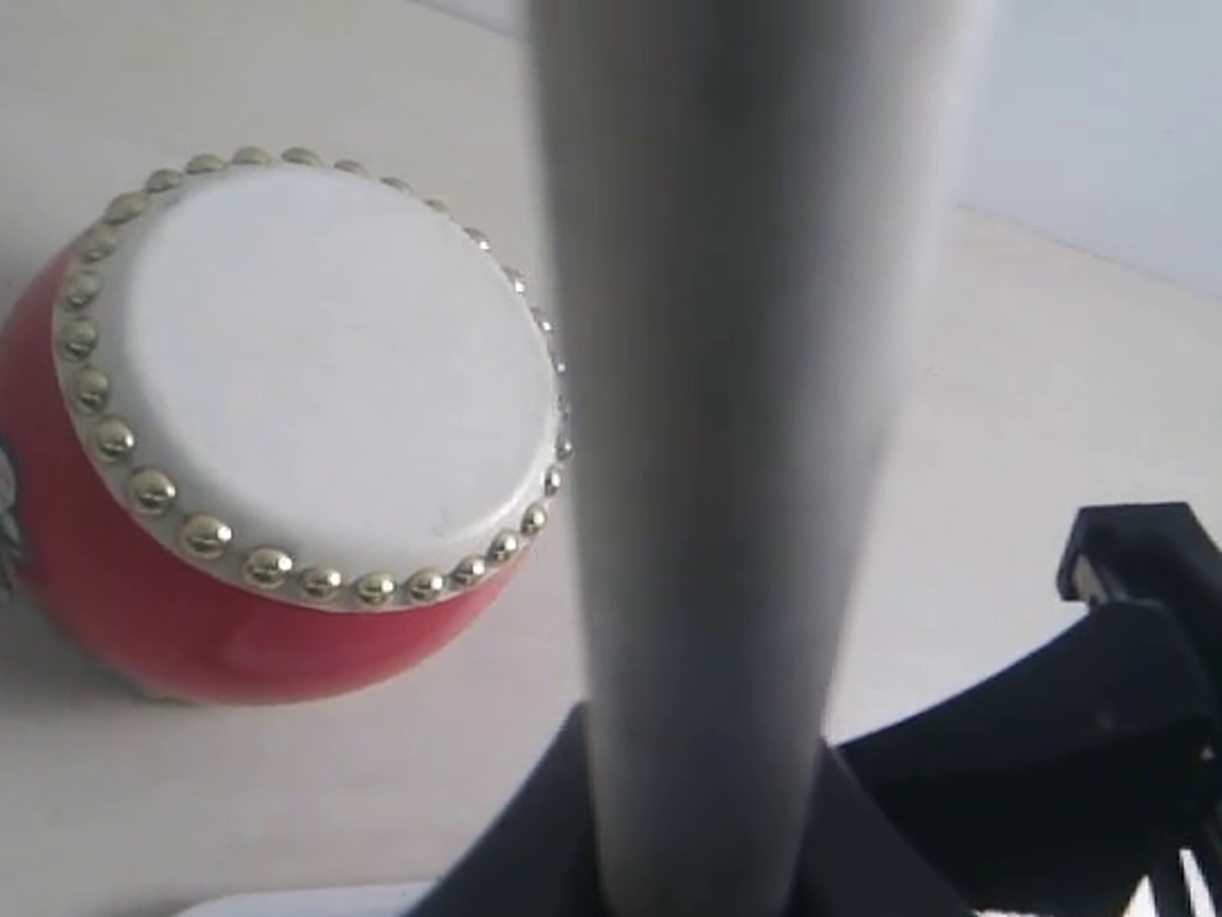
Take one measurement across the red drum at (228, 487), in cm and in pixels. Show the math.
True span ≈ 14.4 cm
Opposite edges: (107, 661), (432, 199)
Span in pixels = √((432 - 107)² + (661 - 199)²) = 565 px
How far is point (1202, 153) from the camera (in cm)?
69.6
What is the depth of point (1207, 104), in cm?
64.9
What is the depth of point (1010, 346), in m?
0.667
